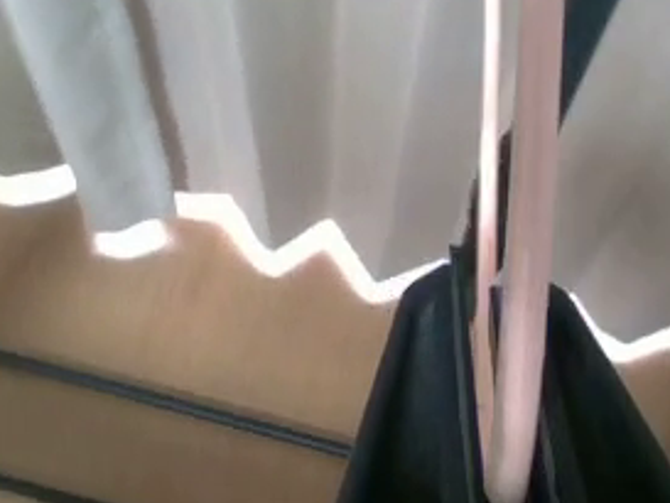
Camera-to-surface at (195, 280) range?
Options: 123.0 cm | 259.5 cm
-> 123.0 cm
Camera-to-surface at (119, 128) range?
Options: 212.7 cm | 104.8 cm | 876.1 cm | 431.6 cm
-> 104.8 cm
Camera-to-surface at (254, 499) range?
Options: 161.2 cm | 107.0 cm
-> 107.0 cm
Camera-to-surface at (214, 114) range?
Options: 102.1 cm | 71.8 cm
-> 102.1 cm
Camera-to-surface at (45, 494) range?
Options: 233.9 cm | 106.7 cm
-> 106.7 cm
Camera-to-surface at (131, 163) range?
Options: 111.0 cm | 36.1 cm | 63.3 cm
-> 111.0 cm
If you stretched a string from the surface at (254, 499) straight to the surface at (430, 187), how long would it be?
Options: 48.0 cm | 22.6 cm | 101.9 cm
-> 48.0 cm
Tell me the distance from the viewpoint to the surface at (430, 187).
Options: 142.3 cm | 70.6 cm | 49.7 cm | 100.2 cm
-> 100.2 cm
